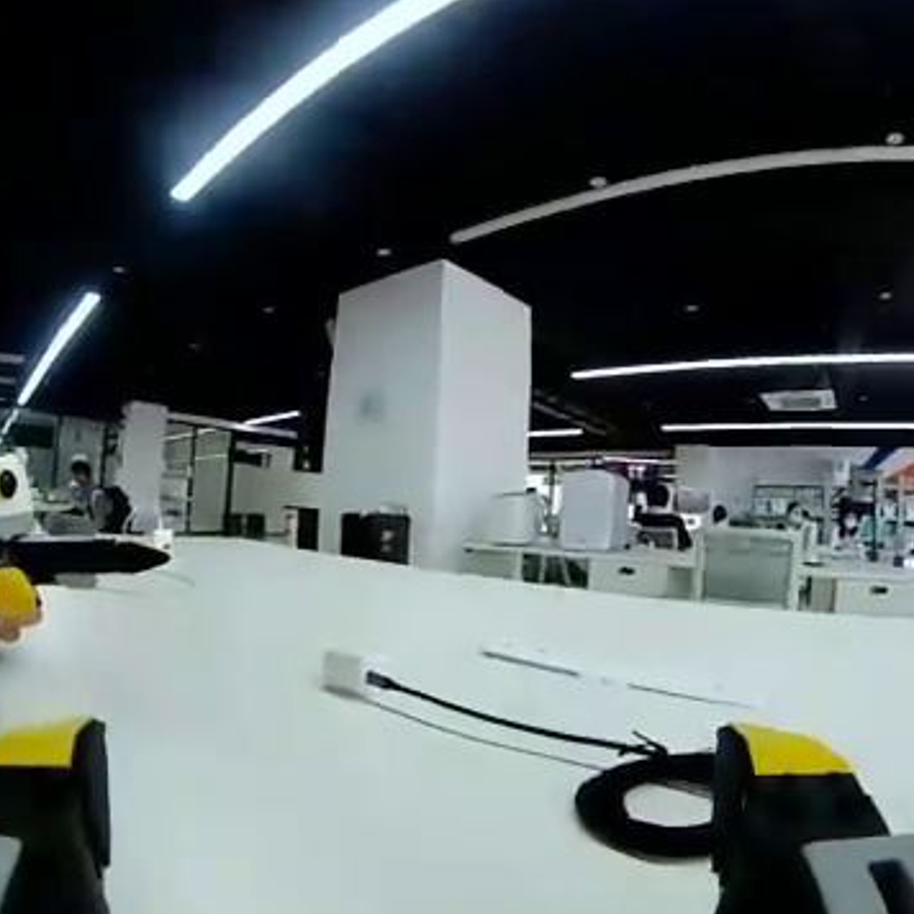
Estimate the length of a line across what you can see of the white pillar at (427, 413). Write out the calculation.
Actual size ~ 143.0 cm
Endpoints: (330, 405), (527, 423)
Apparent size = sqrt((527 - 330)**2 + (423 - 405)**2) = 198 px
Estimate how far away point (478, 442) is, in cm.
352.6
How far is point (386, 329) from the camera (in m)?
3.63
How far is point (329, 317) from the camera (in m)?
4.48
